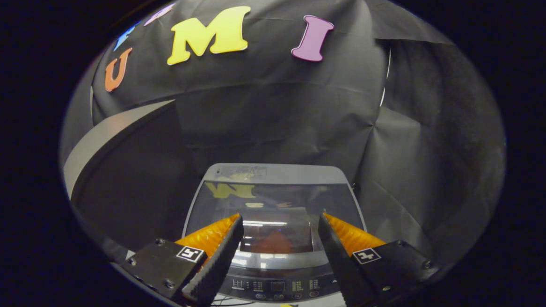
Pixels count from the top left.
What's the camera's distance to the spot at pixel (392, 168)? -> 428 millimetres
If you measured straight from the spot at pixel (319, 109) to the spot at pixel (308, 131) with a ruler, what would you get? -> 114 millimetres
The spot at pixel (269, 123) is how far from the camera? -> 572 millimetres
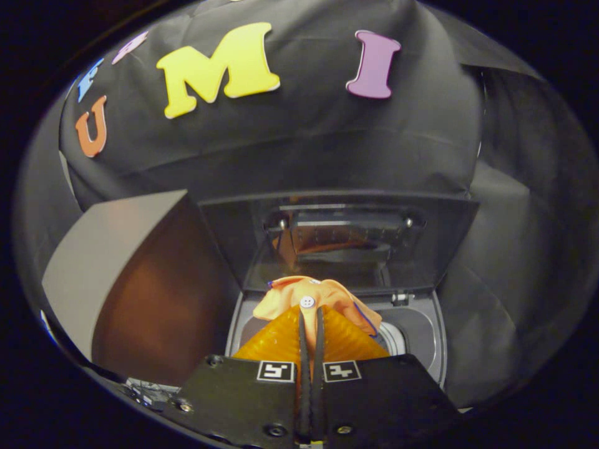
What's the camera's distance to the spot at pixel (349, 328)? -> 102 millimetres
If you measured straight from the spot at pixel (355, 118) to the spot at pixel (369, 155) with a ruler, what would you get? -> 140 millimetres
The spot at pixel (239, 113) is how far from the camera? -> 460 millimetres
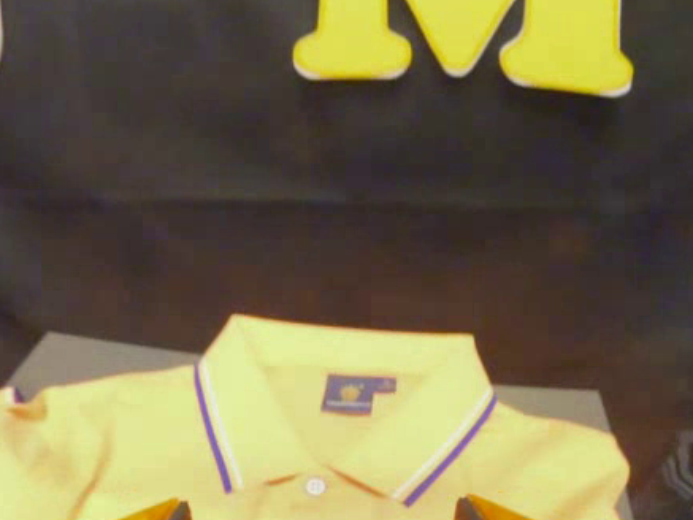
What's the camera's distance to the spot at pixel (243, 143)? -> 543 millimetres
If you measured straight from the spot at pixel (243, 143) to the spot at pixel (357, 222) with a ruler, what would you get? -> 168 millimetres
The spot at pixel (97, 127) is how far from the camera? -> 525 millimetres
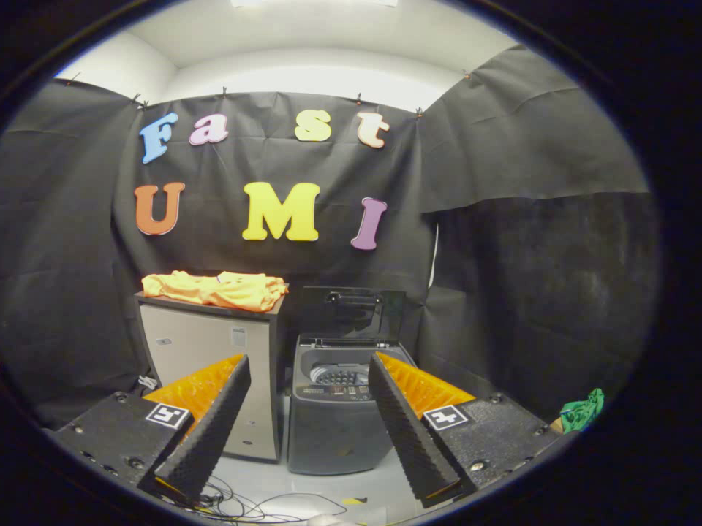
What's the camera's distance to the drum @ (341, 378)? -> 722 millimetres
If you measured straight from the spot at pixel (238, 229) to the small fridge-like cabinet @ (206, 351) with a ruler, what would you get? -> 708 millimetres
The orange garment @ (217, 289) is how far from the camera? -> 480 millimetres
